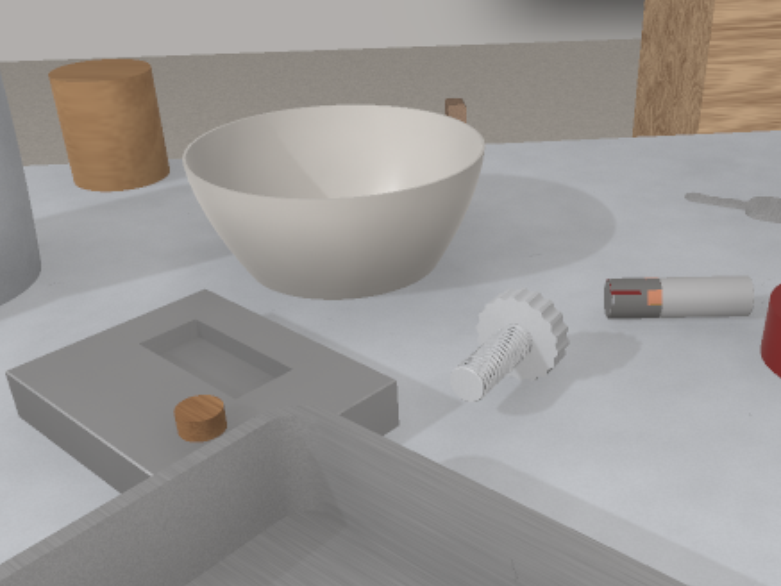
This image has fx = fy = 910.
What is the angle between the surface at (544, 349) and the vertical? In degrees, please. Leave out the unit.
0

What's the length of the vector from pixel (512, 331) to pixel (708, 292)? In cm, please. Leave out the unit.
8.2

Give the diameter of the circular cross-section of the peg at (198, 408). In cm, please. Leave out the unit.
1.3

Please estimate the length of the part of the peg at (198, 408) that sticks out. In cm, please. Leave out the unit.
0.6

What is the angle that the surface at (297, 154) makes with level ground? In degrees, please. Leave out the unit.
70

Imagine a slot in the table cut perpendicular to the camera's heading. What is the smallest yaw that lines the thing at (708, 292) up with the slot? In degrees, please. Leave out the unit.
2

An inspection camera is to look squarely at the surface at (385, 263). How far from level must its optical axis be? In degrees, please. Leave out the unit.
26

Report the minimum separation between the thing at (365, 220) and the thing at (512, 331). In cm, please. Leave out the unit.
4.7

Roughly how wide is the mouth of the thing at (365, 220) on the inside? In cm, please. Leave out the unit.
11.2

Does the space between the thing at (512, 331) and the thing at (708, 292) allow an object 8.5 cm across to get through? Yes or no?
no

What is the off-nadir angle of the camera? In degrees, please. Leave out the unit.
63

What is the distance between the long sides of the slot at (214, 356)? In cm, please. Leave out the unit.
2.1

